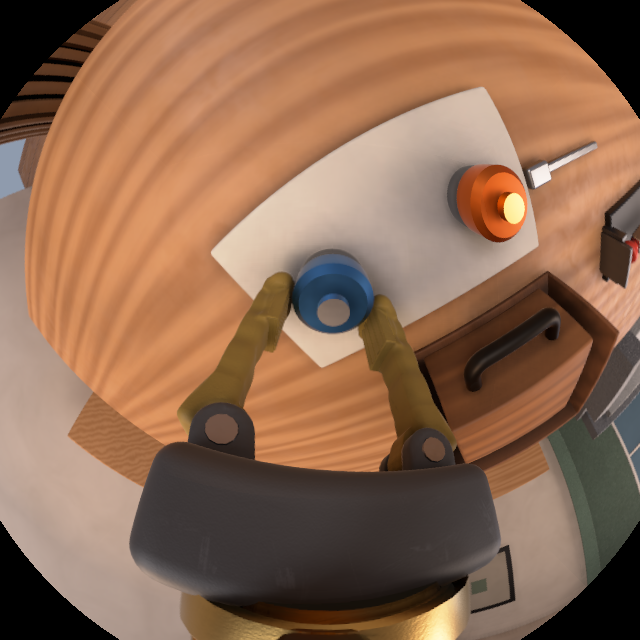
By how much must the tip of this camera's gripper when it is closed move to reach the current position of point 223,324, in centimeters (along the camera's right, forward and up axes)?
(-8.8, 4.8, -1.3)

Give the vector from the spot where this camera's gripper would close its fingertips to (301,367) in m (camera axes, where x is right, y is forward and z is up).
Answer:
(-0.022, 0.074, -0.053)

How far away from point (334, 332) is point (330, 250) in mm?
48

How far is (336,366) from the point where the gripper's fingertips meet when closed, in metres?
0.089

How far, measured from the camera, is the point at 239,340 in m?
0.083

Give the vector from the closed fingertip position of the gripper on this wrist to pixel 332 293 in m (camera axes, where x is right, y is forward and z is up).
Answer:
(0.001, -0.022, 0.005)

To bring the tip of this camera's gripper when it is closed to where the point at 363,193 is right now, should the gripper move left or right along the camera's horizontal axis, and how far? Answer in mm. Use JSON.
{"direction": "right", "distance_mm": 19}

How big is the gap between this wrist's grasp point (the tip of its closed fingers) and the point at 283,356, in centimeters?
8.7

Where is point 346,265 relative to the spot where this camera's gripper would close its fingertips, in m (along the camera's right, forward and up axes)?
(0.008, -0.027, 0.018)

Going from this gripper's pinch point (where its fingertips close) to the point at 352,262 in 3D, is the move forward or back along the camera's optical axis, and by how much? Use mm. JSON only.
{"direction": "back", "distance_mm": 19}

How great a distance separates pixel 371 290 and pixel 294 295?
40mm

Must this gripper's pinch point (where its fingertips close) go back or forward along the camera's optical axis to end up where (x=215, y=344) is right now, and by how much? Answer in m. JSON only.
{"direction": "forward", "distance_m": 0.062}

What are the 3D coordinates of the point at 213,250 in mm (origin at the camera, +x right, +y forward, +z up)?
(-70, 134, 46)

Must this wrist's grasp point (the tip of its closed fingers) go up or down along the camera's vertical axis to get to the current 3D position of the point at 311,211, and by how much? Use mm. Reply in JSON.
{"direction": "up", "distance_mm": 53}

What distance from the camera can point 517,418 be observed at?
12.6cm

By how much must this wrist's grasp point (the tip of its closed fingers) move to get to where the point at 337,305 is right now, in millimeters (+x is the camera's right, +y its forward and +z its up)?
(3, -26, -2)

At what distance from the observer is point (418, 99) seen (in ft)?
0.270

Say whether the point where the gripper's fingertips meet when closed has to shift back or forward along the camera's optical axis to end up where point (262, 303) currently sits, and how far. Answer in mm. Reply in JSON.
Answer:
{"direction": "back", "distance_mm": 31}

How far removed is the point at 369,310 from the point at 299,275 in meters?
0.042

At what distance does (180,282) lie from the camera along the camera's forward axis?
0.160 metres
